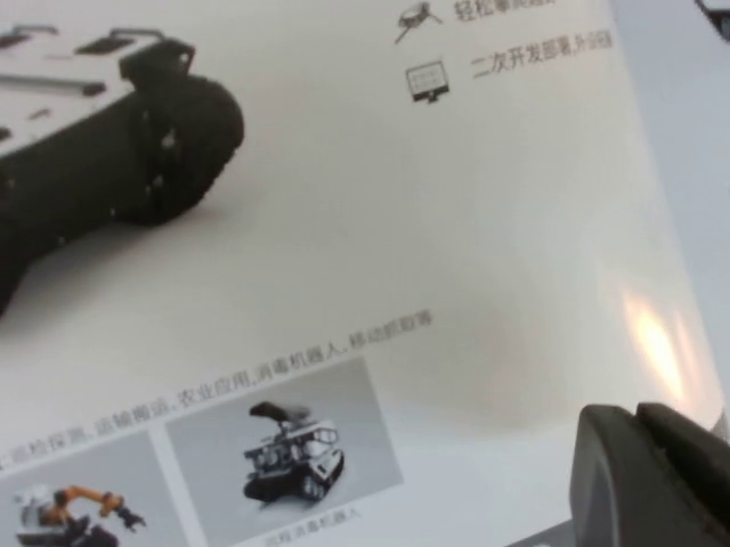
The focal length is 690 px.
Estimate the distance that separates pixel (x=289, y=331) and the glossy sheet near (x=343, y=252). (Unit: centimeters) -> 1.9 cm
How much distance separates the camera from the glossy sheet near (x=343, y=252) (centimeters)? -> 13.4 cm
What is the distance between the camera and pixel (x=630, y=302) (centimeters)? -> 15.3 cm
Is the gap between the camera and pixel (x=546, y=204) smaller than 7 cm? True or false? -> false
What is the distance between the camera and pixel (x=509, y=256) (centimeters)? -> 14.3 cm
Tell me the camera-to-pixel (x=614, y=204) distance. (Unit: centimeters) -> 15.2 cm
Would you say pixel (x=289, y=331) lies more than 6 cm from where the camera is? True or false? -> true
